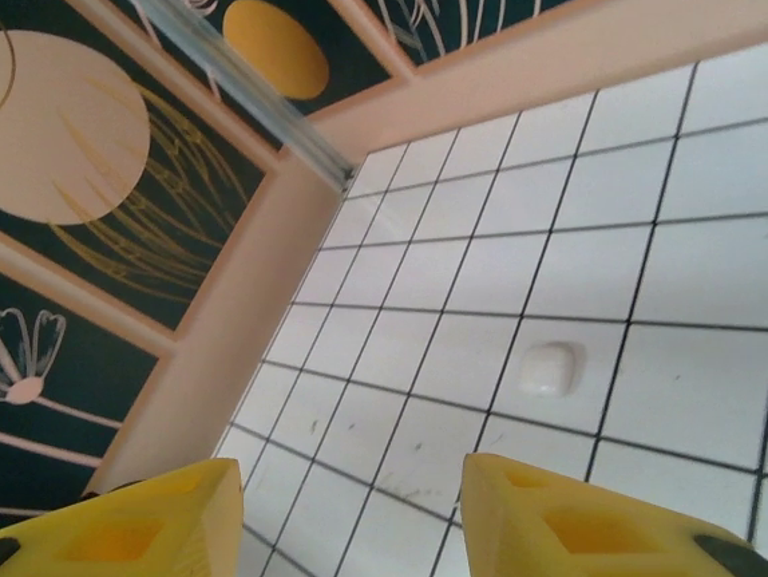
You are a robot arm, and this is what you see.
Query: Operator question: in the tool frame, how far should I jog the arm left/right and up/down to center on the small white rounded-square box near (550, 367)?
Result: Right 177 millimeters, down 189 millimeters.
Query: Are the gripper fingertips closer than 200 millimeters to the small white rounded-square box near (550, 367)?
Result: No.
